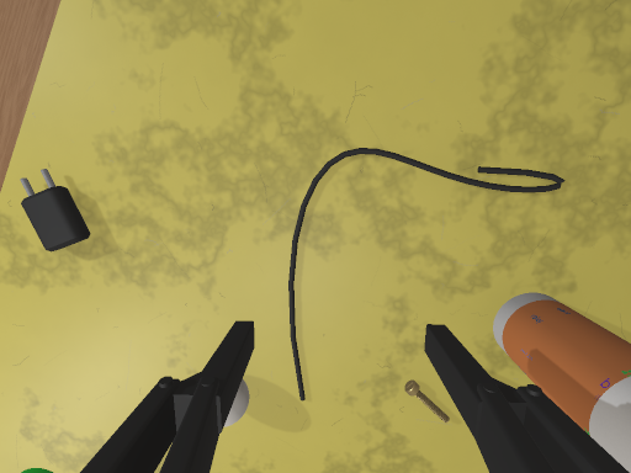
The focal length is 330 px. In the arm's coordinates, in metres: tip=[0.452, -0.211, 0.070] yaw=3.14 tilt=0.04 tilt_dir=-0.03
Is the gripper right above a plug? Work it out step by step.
Plug: at (54, 214)
Where the gripper would land: (338, 278)
Error right in the picture ≈ -0.215 m
Error up in the picture ≈ 0.050 m
Picture right, in the arm's axes = (cos(yaw), sin(yaw)) = (cos(3.14), sin(3.14)) = (-1.000, 0.002)
Picture up, in the arm's axes = (-sin(yaw), cos(yaw)) = (-0.002, -1.000)
Move = error right · picture right + error up · picture up = -0.215 · (-1.000, 0.002) + 0.050 · (-0.002, -1.000) = (0.215, -0.050) m
Goal = tip + move = (0.452, -0.211) + (0.215, -0.050) = (0.667, -0.261) m
Length of the move = √(0.215² + (-0.050)²) = 0.221 m
Lined up (within 0.02 m)? 0.221 ≥ 0.02, so no
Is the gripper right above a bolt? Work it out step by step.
Bolt: at (414, 389)
Where the gripper would land: (338, 278)
Error right in the picture ≈ 0.063 m
Error up in the picture ≈ -0.088 m
Picture right, in the arm's axes = (cos(yaw), sin(yaw)) = (cos(3.14), sin(3.14)) = (-1.000, 0.002)
Picture up, in the arm's axes = (-sin(yaw), cos(yaw)) = (-0.002, -1.000)
Move = error right · picture right + error up · picture up = 0.063 · (-1.000, 0.002) + (-0.088) · (-0.002, -1.000) = (-0.063, 0.088) m
Goal = tip + move = (0.452, -0.211) + (-0.063, 0.088) = (0.389, -0.123) m
Length of the move = √((-0.063)² + 0.088²) = 0.108 m
Lined up (within 0.02 m)? 0.108 ≥ 0.02, so no
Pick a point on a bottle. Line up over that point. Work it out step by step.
Bottle: at (572, 366)
Where the gripper would land: (338, 278)
Error right in the picture ≈ 0.128 m
Error up in the picture ≈ -0.019 m
Picture right, in the arm's axes = (cos(yaw), sin(yaw)) = (cos(3.14), sin(3.14)) = (-1.000, 0.002)
Picture up, in the arm's axes = (-sin(yaw), cos(yaw)) = (-0.002, -1.000)
Move = error right · picture right + error up · picture up = 0.128 · (-1.000, 0.002) + (-0.019) · (-0.002, -1.000) = (-0.128, 0.019) m
Goal = tip + move = (0.452, -0.211) + (-0.128, 0.019) = (0.324, -0.192) m
Length of the move = √((-0.128)² + 0.019²) = 0.129 m
Already lined up (within 0.02 m)? 0.129 ≥ 0.02, so no
